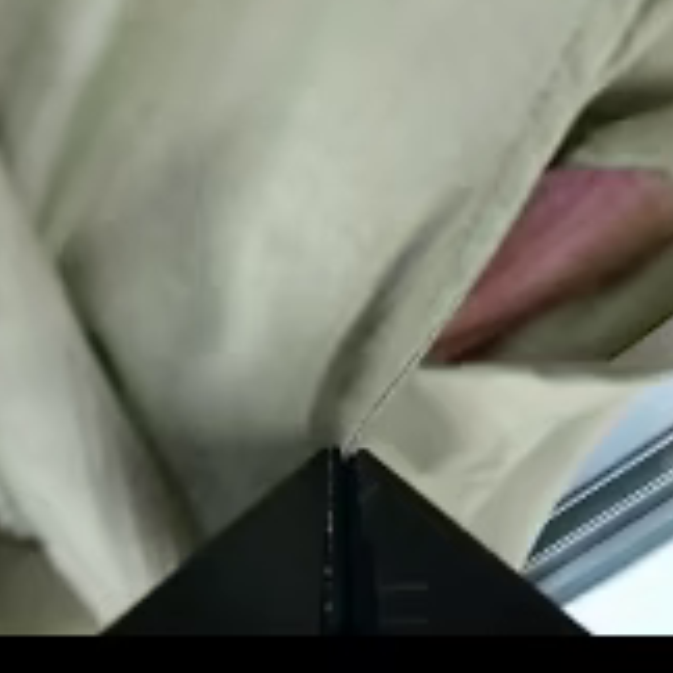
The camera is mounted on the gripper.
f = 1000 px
The camera is separated from point (562, 525) by 25.9 cm.
The camera is separated from point (654, 562) by 26.3 cm.
The camera is separated from point (625, 496) by 25.7 cm.
The camera is separated from point (666, 517) by 25.9 cm.
